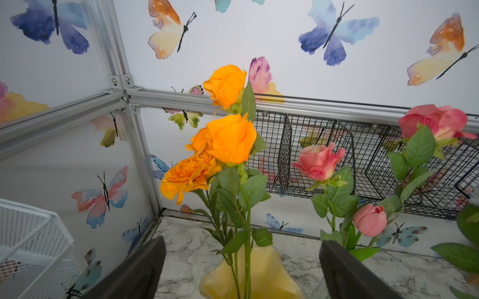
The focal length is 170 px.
Question: To make space for a caption beside the yellow ruffled vase, away from the pink tulip at pixel column 370, row 218, should the image be padded on the left or right edge?
Answer: left

Question: Going from the top of the image toward the bottom, which do you get to later: the yellow ruffled vase or the pink tulip at pixel column 370, row 218?
Answer: the yellow ruffled vase

Question: Which direction word would guide someone correctly about where the yellow ruffled vase is relative to the pink tulip at pixel column 370, row 218, right or left?
Answer: left

Question: If the photo is cropped starting at the lower edge, would the pink tulip at pixel column 370, row 218 be removed before the yellow ruffled vase?
Answer: no

